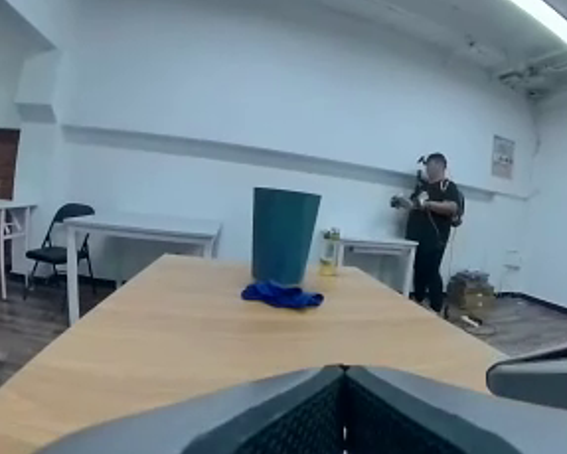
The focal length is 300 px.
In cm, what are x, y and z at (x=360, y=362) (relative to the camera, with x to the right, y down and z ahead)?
(12.2, 22.7, 45.7)

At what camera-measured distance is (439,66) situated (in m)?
2.931

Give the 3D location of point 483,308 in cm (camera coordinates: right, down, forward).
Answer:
(230.3, 99.8, 292.7)

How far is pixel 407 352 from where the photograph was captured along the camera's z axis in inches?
19.40

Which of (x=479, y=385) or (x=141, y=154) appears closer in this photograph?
(x=479, y=385)

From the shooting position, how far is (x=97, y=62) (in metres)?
2.432

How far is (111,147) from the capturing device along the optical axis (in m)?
2.665

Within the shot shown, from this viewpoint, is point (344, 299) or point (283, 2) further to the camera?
point (283, 2)

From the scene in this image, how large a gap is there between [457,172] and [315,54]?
2.124m

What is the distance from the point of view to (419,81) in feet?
9.579

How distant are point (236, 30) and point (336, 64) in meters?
1.057

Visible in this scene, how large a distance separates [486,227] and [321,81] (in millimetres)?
2761

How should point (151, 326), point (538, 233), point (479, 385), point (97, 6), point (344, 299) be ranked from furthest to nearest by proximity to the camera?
point (538, 233)
point (97, 6)
point (344, 299)
point (151, 326)
point (479, 385)

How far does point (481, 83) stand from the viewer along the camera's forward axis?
3030 mm

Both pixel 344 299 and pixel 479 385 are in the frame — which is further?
pixel 344 299

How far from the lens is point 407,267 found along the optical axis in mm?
2629

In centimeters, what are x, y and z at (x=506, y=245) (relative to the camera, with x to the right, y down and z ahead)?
(302.5, 28.0, 334.7)

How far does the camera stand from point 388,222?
312.5 cm

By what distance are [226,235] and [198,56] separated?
1.733 metres

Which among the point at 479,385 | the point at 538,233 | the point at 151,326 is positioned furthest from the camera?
the point at 538,233

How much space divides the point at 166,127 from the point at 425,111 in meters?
2.718

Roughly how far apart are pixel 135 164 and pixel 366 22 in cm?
279.7

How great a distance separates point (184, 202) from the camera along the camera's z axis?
2.830m
